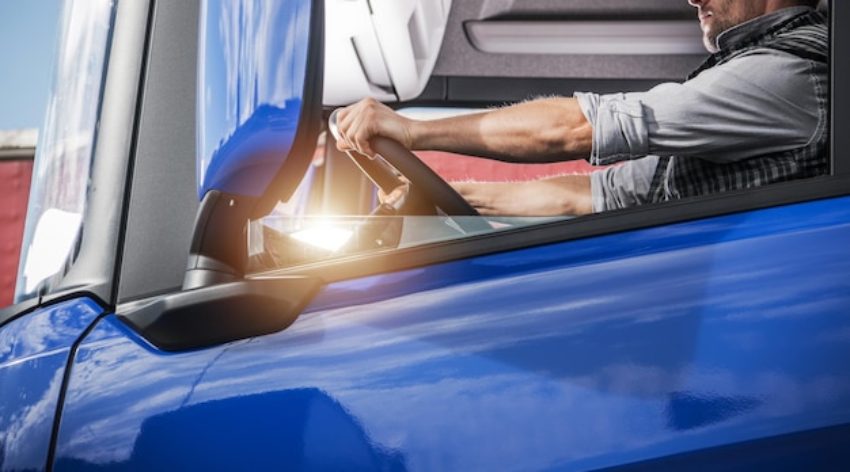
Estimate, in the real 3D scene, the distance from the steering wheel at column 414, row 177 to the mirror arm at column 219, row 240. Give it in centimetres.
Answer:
That's roughly 56.6 cm.
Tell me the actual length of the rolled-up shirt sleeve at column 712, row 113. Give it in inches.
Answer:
13.1 in end to end.
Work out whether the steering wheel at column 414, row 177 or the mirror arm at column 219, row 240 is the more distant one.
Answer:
It's the steering wheel.
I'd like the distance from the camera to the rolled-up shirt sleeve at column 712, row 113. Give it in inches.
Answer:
Roughly 83.6 in from the viewpoint.
